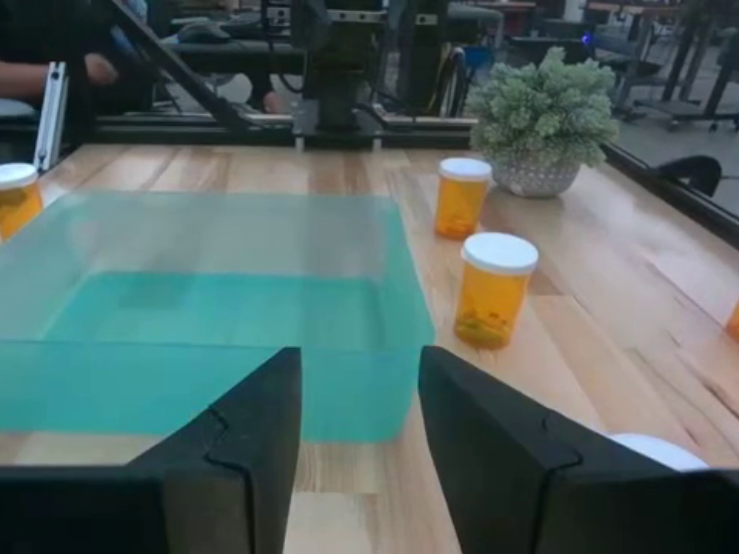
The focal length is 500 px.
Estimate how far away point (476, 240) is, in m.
0.321
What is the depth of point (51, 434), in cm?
26.5
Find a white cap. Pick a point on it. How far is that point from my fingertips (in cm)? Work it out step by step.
Where the fingertips would meet: at (364, 365), depth: about 10.9 cm
White cap: at (499, 253), depth: about 30.7 cm
Forward = object depth - fingertip depth = 30.7 - 10.9 = 19.8 cm
Right of the fingertips: about 10.3 cm
Down from the fingertips: about -3.5 cm
Distance = sqrt(forward^2 + right^2 + down^2) = sqrt(19.8^2 + 10.3^2 + (-3.5)^2) = 22.6 cm
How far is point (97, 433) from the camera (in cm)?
26.6
